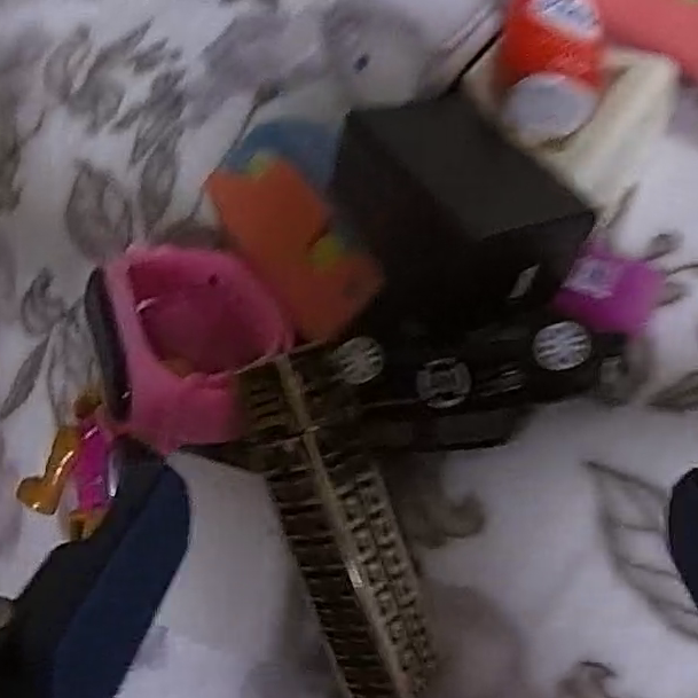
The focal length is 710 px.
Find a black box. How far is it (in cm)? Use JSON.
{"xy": [469, 228], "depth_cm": 13.6}
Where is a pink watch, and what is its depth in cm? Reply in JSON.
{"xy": [177, 316], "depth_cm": 17.7}
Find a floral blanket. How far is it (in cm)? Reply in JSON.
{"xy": [17, 93], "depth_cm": 28.1}
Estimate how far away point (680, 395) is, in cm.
16.6
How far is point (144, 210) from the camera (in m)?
0.229
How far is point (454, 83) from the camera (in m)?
0.185
